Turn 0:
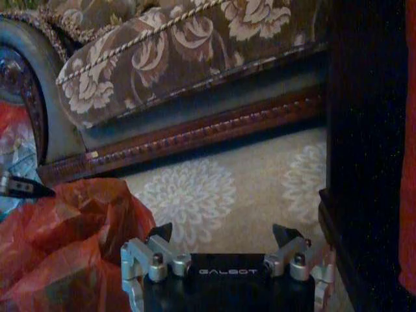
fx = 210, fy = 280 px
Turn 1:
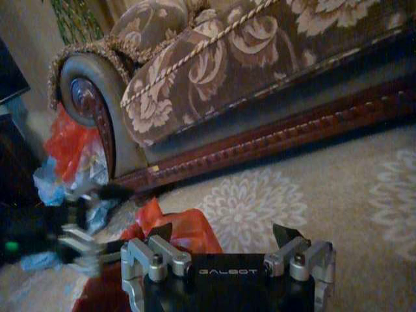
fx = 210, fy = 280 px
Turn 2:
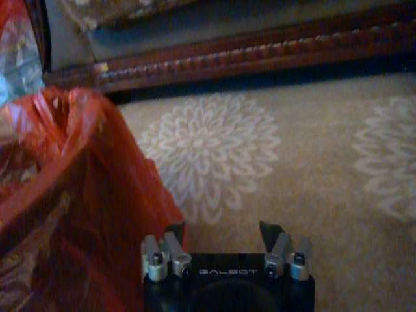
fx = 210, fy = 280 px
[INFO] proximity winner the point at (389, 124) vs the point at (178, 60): The point at (389, 124)
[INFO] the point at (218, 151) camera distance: 57.1 centimeters
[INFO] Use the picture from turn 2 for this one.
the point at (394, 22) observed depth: 49.8 centimeters
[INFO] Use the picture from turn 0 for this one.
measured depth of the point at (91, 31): 79.0 centimeters
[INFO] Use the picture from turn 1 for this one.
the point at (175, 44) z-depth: 71.6 centimeters
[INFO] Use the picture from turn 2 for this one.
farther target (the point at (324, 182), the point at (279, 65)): The point at (279, 65)
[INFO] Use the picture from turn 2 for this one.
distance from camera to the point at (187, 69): 67.3 centimeters
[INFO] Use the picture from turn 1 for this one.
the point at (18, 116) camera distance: 194.0 centimeters
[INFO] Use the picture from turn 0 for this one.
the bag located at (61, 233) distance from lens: 32.1 centimeters
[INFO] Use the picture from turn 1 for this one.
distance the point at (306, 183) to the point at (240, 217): 24.2 centimeters
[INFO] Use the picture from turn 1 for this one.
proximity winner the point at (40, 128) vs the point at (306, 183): The point at (306, 183)
